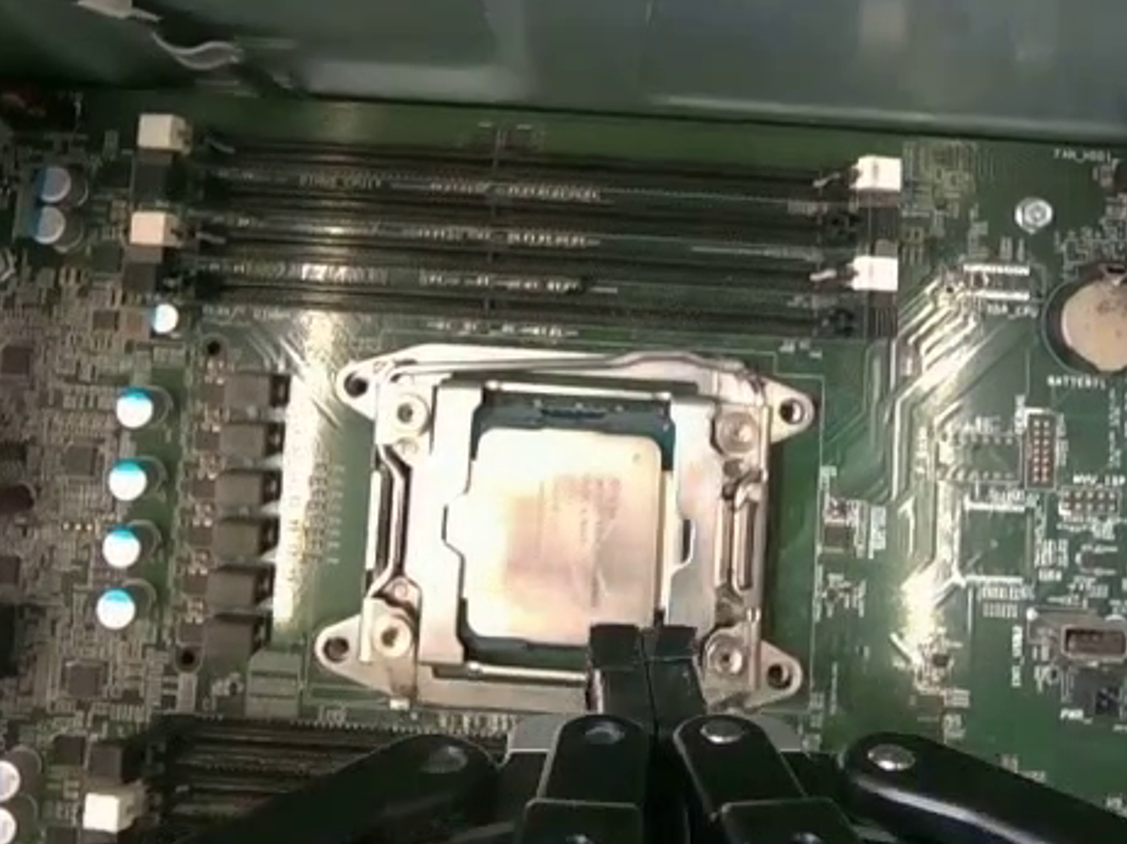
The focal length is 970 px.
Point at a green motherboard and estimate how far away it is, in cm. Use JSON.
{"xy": [1001, 508], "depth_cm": 20.8}
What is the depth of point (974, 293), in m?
0.212
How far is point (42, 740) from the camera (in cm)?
20.3
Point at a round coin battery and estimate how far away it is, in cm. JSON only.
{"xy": [1098, 323], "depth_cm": 20.5}
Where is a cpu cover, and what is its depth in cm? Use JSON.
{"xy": [745, 508], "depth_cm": 20.1}
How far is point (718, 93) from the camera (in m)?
0.203
